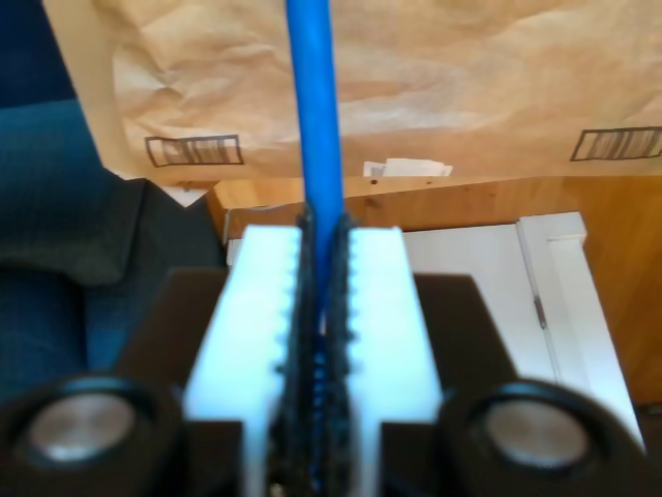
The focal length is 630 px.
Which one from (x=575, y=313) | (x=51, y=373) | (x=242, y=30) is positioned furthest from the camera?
(x=575, y=313)

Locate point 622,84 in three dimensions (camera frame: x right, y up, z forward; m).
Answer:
(0.227, 0.129, 0.508)

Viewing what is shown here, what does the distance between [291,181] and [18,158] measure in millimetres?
682

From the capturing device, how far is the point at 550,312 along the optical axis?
1.928m

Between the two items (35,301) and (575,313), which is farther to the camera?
(575,313)

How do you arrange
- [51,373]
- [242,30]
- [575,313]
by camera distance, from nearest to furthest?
[242,30]
[51,373]
[575,313]

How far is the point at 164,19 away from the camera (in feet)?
1.426

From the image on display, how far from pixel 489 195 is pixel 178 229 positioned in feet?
3.405

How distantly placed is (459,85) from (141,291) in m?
0.931

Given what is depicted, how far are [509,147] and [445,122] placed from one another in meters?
0.068

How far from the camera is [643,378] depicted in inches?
112.17

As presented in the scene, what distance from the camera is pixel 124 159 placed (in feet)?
1.728

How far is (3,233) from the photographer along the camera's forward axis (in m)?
1.029

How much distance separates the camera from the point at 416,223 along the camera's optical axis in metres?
2.174

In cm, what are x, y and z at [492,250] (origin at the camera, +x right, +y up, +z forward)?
(51.1, -1.3, 208.8)

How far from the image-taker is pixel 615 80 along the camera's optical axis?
505mm

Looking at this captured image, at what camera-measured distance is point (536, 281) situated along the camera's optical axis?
6.540ft

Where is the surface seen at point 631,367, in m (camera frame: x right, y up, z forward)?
(1.284, -0.530, 2.783)

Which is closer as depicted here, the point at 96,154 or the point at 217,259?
the point at 96,154

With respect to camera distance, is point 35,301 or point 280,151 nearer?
point 280,151

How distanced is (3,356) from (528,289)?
1519 mm

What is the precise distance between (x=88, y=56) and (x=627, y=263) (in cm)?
218.1

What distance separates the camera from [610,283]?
2.349m
